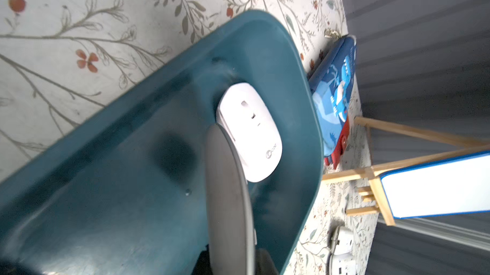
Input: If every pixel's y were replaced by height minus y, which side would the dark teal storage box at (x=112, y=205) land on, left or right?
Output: left
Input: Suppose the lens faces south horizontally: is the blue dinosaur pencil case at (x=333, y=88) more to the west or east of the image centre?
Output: west
